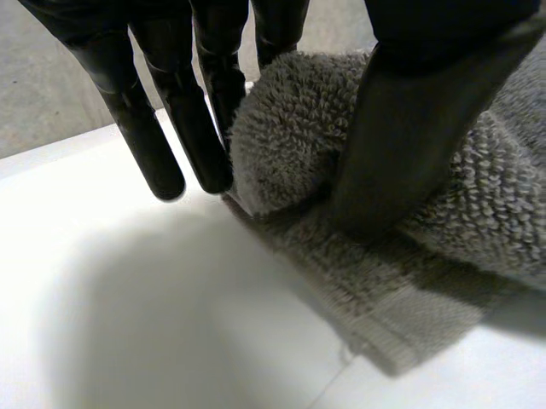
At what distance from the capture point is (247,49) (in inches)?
26.17

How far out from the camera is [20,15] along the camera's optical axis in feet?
1.413

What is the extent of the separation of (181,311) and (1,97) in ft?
1.399

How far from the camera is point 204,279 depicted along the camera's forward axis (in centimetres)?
23.7

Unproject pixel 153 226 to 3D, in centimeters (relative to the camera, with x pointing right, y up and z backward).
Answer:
(-10.4, -1.6, -28.8)

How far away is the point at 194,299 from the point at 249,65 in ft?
1.882

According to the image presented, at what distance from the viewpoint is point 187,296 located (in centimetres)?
22.6

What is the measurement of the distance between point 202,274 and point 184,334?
0.155 feet

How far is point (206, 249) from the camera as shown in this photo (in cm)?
26.2

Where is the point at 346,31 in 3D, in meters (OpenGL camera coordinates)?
(0.185, 0.448, -0.843)

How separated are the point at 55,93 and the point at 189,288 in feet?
1.354

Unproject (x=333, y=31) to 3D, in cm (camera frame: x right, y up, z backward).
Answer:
(14.5, 42.9, -81.2)

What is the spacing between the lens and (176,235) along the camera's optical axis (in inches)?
10.89

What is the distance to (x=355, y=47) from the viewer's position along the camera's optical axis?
87.5 centimetres

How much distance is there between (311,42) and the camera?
0.774 meters

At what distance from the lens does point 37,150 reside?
1.498 feet

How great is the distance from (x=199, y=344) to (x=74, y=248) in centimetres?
14.7
